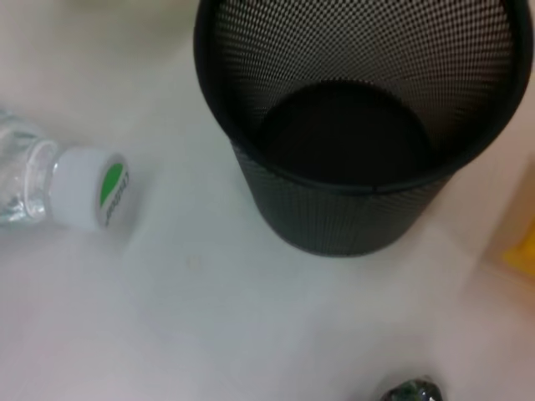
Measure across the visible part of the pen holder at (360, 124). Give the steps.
True span: about 6.6 cm
Edges: (221, 127), (504, 127)
Span in the image = 504 - 221 = 283 px
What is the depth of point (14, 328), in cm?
21.8
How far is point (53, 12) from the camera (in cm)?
26.1
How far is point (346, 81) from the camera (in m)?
0.226
